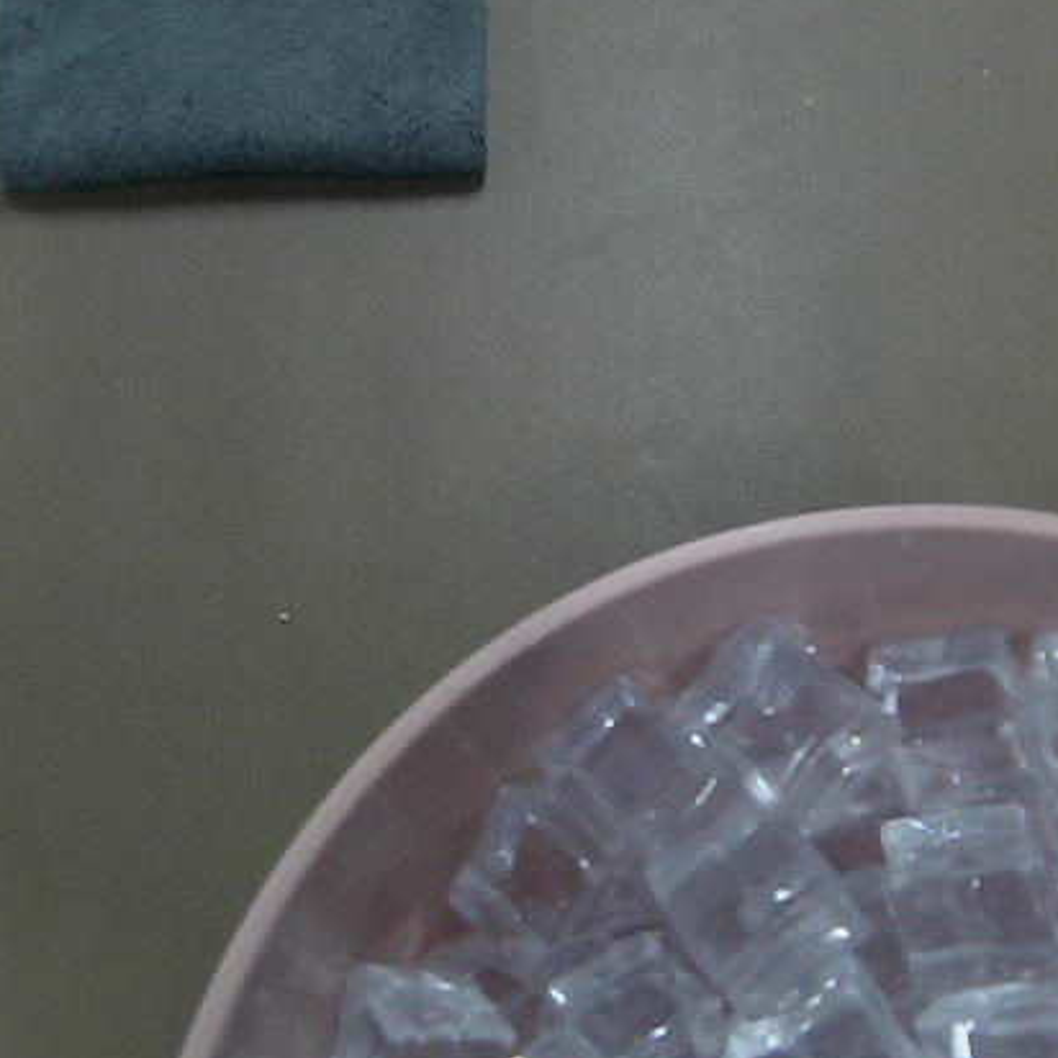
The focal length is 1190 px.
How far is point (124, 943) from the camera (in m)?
0.236
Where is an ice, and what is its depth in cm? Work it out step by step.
Position in the image: (969, 897)
Edge pixels: (954, 813), (988, 982)
Size in the image = √((988 - 954)² + (982 - 813)²) = 172 px
Actual size ≈ 2.5 cm
Depth = focal length × actual size / size in the image = 1190 × 2.5 / 172 = 17.3 cm
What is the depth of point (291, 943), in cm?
14.9
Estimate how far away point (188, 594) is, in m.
0.259
